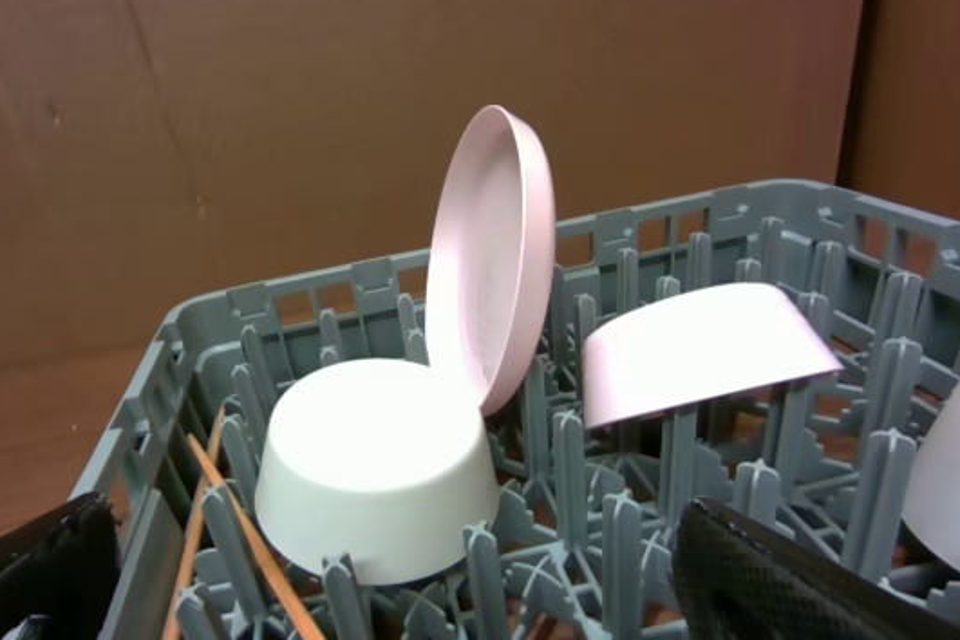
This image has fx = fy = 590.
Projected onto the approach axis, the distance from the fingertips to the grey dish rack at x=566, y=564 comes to 13.4 centimetres.
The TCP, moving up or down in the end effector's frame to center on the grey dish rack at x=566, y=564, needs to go 15.6 centimetres down.
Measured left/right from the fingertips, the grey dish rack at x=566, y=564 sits 8.2 centimetres right.
